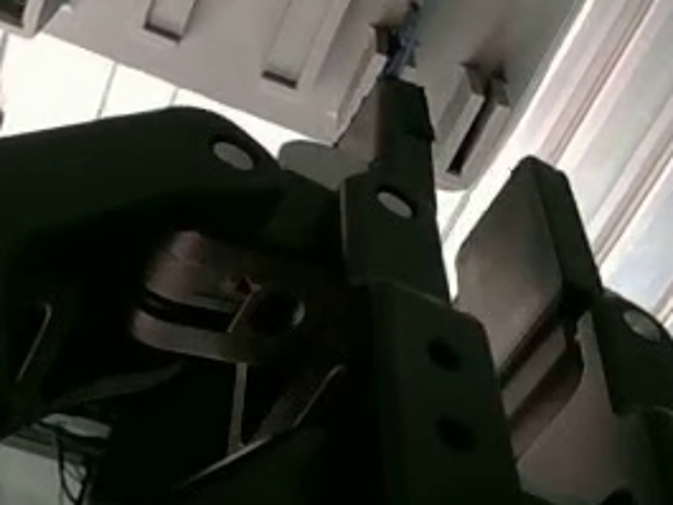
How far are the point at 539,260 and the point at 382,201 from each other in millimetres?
29

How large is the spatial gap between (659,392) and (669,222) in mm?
299

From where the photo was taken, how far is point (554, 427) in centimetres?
12.1

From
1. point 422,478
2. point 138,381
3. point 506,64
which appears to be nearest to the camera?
point 422,478

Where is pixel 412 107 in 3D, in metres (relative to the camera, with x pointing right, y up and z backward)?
(0.011, 0.022, -0.150)

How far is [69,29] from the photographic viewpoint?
35.7cm

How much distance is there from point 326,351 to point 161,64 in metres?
0.276

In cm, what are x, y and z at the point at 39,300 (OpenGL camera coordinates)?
(-2.8, -0.5, -9.7)

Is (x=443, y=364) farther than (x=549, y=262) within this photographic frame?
No

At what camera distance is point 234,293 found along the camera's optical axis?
0.368 feet

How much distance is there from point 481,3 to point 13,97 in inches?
6.91

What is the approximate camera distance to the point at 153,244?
0.353 ft

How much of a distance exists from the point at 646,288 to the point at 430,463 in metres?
0.354

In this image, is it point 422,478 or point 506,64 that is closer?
point 422,478

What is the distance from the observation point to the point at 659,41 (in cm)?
35.7

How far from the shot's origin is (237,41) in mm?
356

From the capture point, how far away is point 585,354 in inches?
4.77

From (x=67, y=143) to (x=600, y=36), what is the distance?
0.942 ft

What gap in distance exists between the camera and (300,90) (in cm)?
35.5

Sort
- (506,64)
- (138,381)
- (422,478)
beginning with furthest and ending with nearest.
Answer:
(506,64)
(138,381)
(422,478)

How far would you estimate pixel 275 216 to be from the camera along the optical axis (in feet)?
0.387

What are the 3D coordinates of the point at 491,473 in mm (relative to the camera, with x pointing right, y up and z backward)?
(13, -19, -84)
